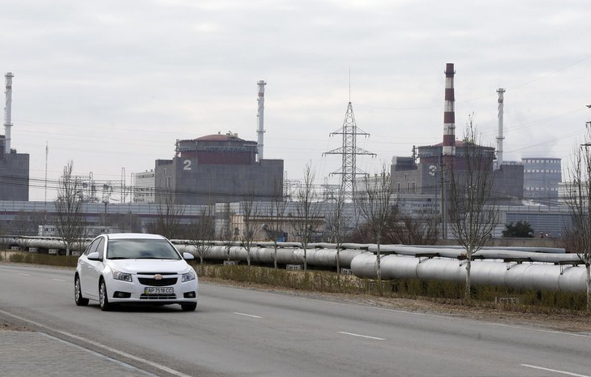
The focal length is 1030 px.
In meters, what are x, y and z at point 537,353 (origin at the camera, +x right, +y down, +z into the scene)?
(3.50, 2.37, 14.97)

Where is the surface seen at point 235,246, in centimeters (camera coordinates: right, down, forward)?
(-354, 345, 6071)

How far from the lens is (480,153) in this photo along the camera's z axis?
33.0 m

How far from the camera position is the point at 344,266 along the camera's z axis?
48719 millimetres

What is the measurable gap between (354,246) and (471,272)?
18551 mm

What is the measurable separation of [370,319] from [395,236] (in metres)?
45.1

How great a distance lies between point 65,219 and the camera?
2740 inches

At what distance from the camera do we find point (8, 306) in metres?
23.1

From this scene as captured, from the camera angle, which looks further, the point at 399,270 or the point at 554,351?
the point at 399,270

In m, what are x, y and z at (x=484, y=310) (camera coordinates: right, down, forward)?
(4.61, 2.99, 25.28)

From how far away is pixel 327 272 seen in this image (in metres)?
49.5

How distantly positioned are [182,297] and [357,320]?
12.0 ft

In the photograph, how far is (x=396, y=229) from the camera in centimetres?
6599

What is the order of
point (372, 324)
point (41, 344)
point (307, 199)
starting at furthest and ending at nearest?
point (307, 199)
point (372, 324)
point (41, 344)

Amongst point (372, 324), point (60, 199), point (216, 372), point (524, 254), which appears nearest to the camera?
point (216, 372)

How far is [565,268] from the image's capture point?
27.1 metres

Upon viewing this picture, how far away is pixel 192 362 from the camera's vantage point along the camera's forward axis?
1316 centimetres

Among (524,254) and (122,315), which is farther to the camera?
(524,254)

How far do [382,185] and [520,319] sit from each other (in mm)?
21063

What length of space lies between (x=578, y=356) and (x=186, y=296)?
9141mm

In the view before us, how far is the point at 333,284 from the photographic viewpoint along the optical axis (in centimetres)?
3458

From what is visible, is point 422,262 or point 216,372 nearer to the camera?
point 216,372

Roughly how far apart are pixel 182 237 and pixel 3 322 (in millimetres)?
57638
